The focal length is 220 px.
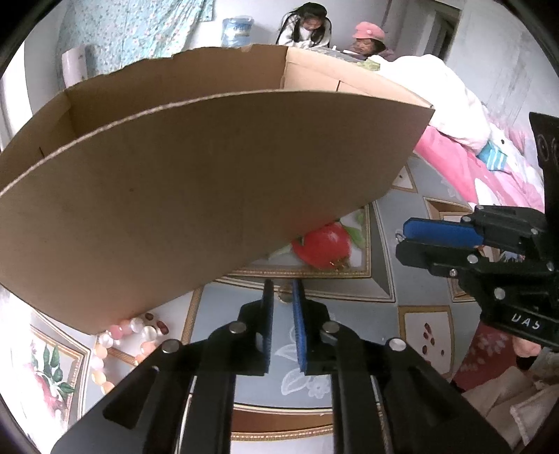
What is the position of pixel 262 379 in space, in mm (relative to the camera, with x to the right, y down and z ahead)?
(-10, 79, 99)

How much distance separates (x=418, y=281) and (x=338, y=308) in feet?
0.267

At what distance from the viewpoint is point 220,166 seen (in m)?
0.063

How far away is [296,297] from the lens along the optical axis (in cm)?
10.3

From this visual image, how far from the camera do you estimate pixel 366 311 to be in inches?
5.18

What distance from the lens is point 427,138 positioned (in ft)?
0.951

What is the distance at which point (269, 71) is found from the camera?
228mm

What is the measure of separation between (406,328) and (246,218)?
13.4 centimetres

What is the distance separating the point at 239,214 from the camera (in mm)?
91

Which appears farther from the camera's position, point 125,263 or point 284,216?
point 284,216

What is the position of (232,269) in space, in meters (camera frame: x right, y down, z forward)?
(-0.030, 0.022, 0.133)

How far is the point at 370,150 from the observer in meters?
0.109

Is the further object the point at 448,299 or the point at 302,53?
the point at 302,53

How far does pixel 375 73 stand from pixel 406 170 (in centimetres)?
13.6

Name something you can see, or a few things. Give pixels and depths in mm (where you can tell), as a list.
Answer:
- small ring [285, 297]
- open-topped cardboard box [182, 195]: 64 mm

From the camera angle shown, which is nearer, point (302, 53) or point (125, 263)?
point (125, 263)

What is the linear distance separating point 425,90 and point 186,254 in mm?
609

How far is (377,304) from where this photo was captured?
5.33 inches
